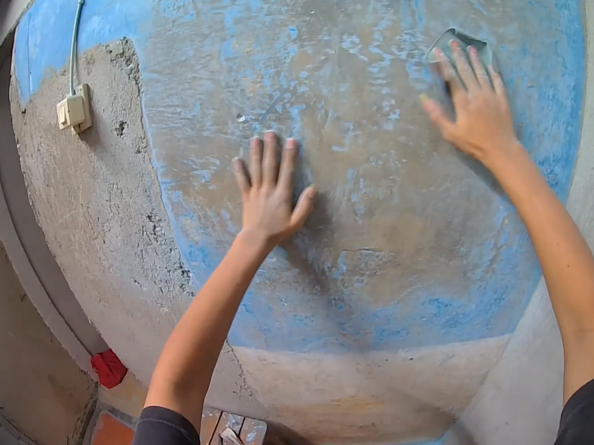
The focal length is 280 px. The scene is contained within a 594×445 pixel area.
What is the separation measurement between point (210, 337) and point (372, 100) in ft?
1.25

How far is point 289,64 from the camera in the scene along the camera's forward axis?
355mm

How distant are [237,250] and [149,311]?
0.52m

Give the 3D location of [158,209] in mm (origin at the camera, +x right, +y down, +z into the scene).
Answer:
(-283, -24, 521)

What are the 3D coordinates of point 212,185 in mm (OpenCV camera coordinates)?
(-147, -63, 468)

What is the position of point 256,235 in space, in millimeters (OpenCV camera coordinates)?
(-61, 19, 418)

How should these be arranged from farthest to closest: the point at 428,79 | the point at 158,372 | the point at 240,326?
the point at 240,326 → the point at 428,79 → the point at 158,372

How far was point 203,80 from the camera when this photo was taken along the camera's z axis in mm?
385

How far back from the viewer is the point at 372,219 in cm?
45.1

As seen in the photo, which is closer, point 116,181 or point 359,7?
point 359,7

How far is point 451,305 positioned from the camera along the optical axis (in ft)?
1.69

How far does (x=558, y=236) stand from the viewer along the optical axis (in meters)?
0.19

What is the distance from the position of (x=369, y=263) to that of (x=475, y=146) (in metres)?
0.28

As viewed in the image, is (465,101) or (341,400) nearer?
(465,101)

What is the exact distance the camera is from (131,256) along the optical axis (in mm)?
604

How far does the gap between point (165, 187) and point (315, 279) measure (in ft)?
1.11

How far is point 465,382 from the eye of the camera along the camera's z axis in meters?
0.66

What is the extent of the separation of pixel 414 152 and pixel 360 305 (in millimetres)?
325

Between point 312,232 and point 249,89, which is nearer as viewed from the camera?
point 249,89

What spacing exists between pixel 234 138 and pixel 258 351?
546 millimetres

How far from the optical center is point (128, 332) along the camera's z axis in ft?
2.68

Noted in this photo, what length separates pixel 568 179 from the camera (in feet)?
1.09

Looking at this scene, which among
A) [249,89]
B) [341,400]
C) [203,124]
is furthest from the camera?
[341,400]
